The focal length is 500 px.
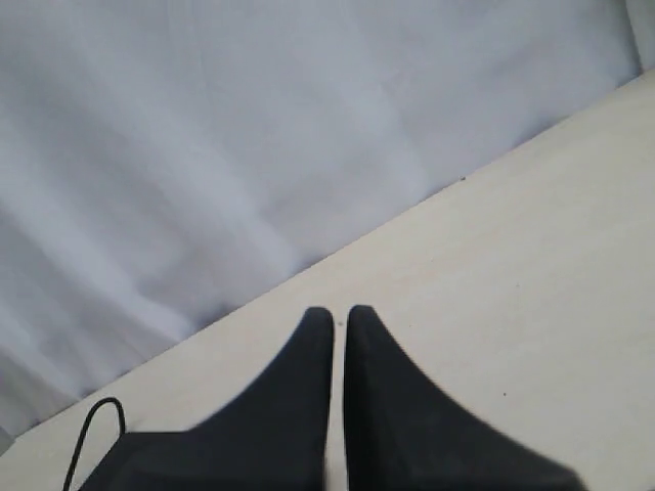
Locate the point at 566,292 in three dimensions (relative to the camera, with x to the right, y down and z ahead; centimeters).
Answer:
(20.2, 5.6, 42.9)

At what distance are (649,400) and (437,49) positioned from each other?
0.48 m

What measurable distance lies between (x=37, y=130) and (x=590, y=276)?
25.63 inches

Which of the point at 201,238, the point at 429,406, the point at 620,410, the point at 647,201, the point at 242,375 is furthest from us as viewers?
the point at 201,238

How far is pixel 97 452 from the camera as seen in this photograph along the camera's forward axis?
64.9 cm

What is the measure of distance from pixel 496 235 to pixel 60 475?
0.62 meters

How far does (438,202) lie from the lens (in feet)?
2.32

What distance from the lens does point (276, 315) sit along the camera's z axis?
2.262ft

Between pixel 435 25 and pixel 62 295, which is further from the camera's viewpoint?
pixel 62 295

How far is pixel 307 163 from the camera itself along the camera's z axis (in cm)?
69.8

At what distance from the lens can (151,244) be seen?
0.73 metres

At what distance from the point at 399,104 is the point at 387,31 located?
0.308 ft

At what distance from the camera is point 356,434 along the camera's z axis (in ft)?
0.30

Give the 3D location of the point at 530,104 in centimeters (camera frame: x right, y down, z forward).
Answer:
(27.9, -16.5, 69.4)

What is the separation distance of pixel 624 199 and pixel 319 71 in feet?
1.24

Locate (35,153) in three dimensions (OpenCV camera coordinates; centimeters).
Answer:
(-37.8, -9.3, 66.1)

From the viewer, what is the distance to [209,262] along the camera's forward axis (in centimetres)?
75.0

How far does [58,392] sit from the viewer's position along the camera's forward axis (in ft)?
2.71

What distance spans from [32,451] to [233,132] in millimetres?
569

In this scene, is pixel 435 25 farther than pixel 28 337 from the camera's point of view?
No

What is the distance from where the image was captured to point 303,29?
0.62 metres

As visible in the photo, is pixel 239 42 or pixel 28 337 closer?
pixel 239 42

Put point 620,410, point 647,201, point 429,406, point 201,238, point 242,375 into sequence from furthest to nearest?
point 201,238
point 242,375
point 647,201
point 620,410
point 429,406
